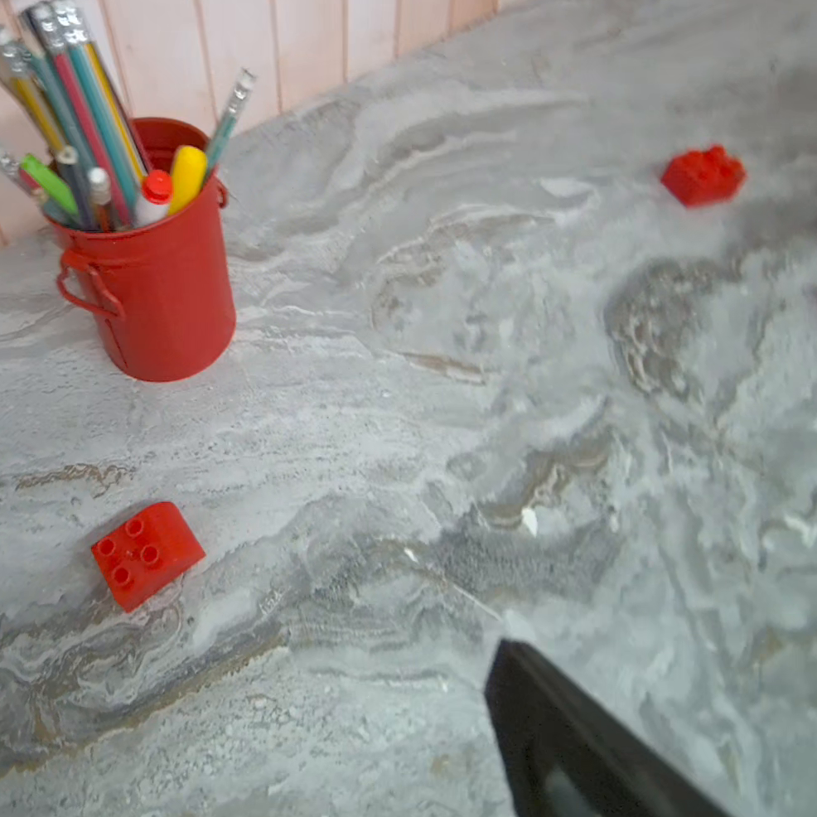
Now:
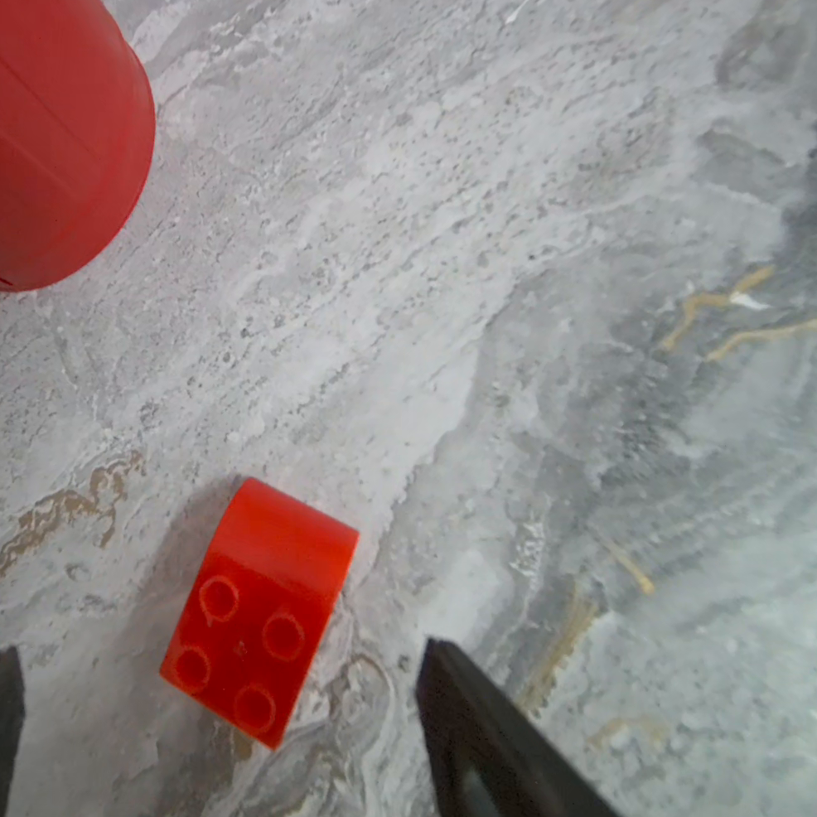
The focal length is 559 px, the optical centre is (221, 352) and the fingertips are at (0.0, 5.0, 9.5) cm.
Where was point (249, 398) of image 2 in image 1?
[195, 475]
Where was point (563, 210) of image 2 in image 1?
[362, 477]
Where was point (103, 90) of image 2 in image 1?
[209, 323]
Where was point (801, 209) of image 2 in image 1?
[449, 531]
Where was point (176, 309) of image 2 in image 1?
[188, 421]
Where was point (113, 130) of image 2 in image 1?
[205, 338]
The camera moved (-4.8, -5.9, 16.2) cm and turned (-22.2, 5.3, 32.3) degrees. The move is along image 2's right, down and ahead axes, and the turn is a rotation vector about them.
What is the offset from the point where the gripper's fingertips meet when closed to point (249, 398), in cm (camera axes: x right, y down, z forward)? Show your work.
In image 1: (195, 475)
Lens distortion: small, but non-square pixels can throw off triangulation
Estimated depth ≈ 15.5 cm
Right of the camera = (x − centre x) × depth ÷ focal length = (249 − 221) × 15.5 ÷ 559 = 0.8 cm
Down from the camera = (y − centre y) × depth ÷ focal length = (398 − 352) × 15.5 ÷ 559 = 1.3 cm
Offset = (right, down, depth) − fingertips = (0.8, 1.3, 15.5) − (0.0, 5.0, 9.5) = (0.8, -3.7, 6.0) cm
Between the fingers? no
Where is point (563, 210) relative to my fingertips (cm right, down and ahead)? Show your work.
In image 1: (362, 477)
Lens distortion: small
Corrected for the turn = (362, 477) rotated by (22.2, -5.3, -32.3) degrees = (296, 188)
Parallax in x = 296 − 563 = -267 px
Pixels from centre = 296 − 221 = 75 px
Depth = (focal length × move right − pixels from centre × move ahead) ÷ parallax = (559 × (-4.8) − 75 × 16.2) ÷ (-267) = (-2683.2 − 1215) ÷ (-267) = -3898.2 ÷ (-267) = 14.6 cm
Right of the camera ≈ 9.0 cm
Down from the camera ≈ -3.5 cm
Offset = (right, down, depth) − fingertips = (9.0, -3.5, 14.6) − (0.0, 5.0, 9.5) = (9.0, -8.5, 5.1) cm
Between the fingers? no
